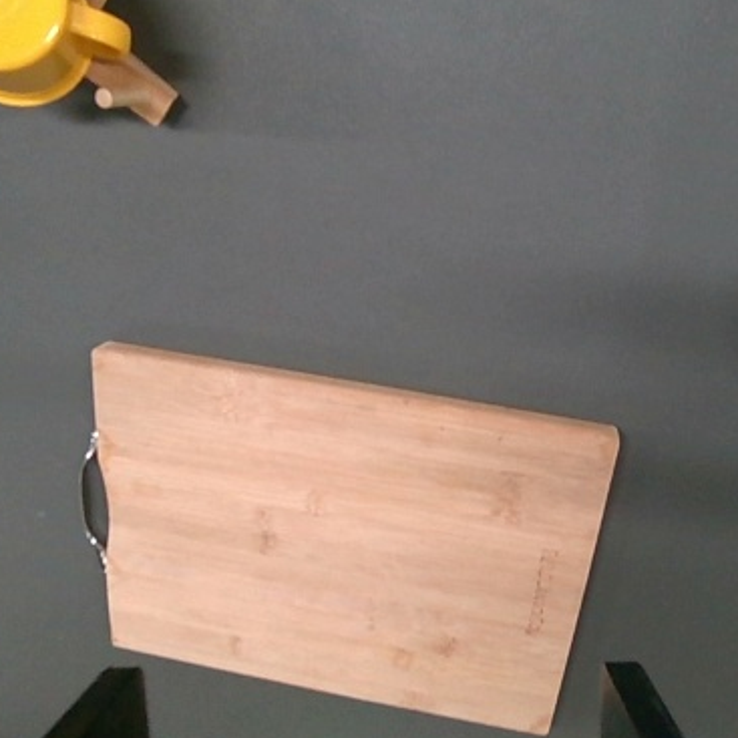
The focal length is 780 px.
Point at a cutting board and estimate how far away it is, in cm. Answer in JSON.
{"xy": [360, 541], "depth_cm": 50.9}
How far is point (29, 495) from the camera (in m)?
0.554
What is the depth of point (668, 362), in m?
0.448
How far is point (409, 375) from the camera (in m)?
0.474
